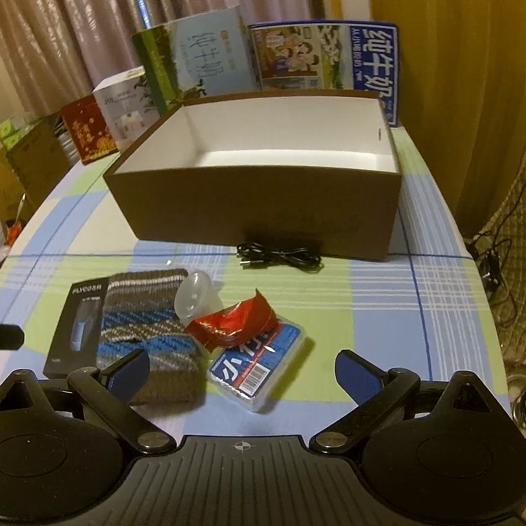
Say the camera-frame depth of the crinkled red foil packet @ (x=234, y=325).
The depth is 23.9 cm.
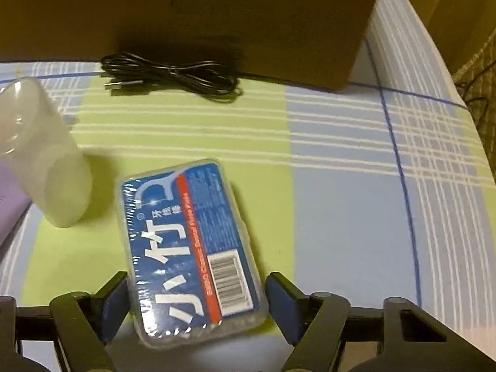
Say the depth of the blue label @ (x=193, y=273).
The depth is 12.6 cm.
